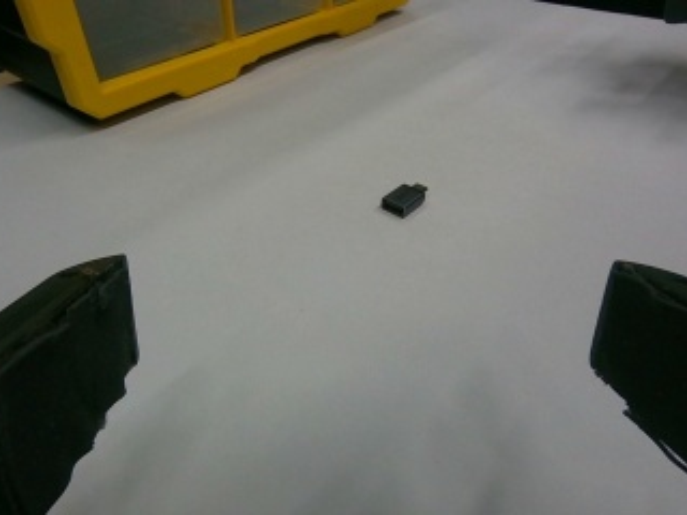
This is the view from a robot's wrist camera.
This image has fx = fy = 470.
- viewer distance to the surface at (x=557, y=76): 0.385 meters
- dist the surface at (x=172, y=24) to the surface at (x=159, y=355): 0.254 meters
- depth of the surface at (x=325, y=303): 0.190 meters
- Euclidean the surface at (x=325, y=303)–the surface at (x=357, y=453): 0.064 meters
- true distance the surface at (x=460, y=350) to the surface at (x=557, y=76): 0.306 meters
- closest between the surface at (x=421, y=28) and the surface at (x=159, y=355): the surface at (x=159, y=355)
